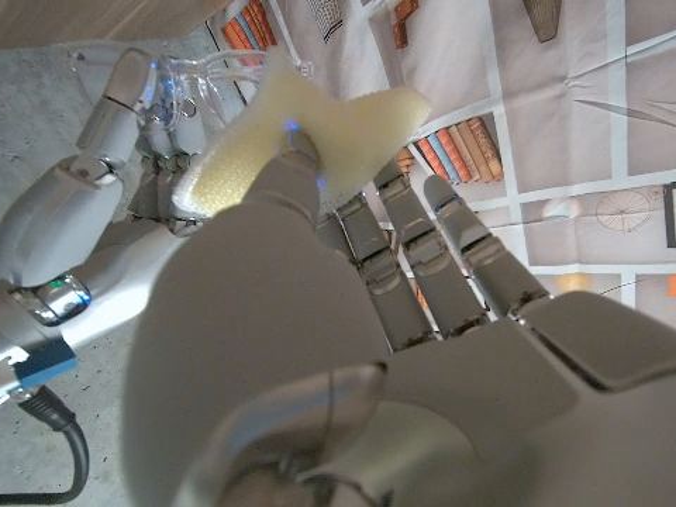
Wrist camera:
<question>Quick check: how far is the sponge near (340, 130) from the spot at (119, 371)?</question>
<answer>76.9cm</answer>
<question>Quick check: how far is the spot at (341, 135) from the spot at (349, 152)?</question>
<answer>0.7cm</answer>
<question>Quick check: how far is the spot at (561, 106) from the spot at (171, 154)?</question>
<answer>49.1cm</answer>
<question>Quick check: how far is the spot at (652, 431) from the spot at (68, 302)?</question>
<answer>24.7cm</answer>
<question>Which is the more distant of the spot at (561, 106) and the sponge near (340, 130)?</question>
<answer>The spot at (561, 106)</answer>
